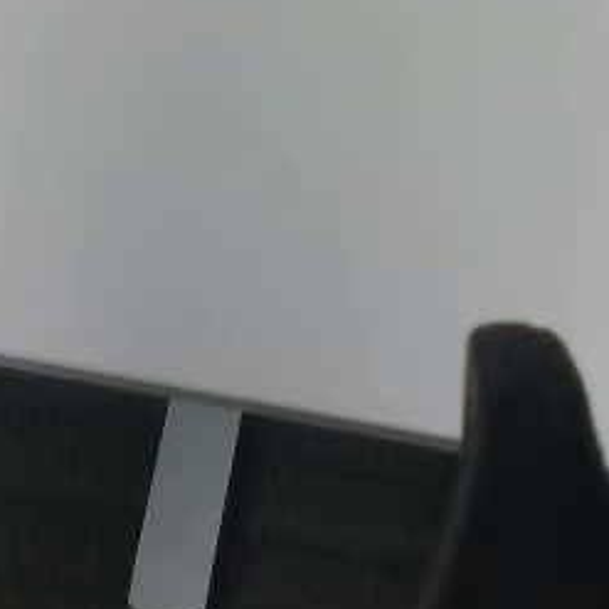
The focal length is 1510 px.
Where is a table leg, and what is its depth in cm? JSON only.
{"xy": [191, 501], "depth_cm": 138.7}
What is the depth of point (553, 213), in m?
0.496
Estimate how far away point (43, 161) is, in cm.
50.7
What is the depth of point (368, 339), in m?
0.480
